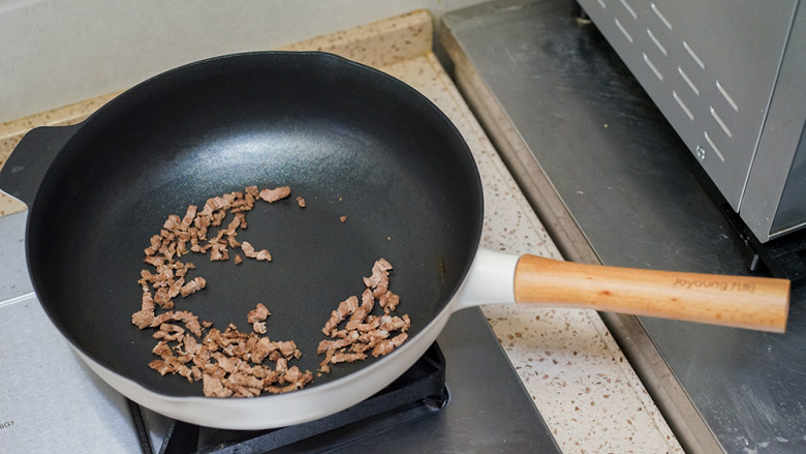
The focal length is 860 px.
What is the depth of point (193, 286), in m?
0.750
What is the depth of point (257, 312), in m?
0.729
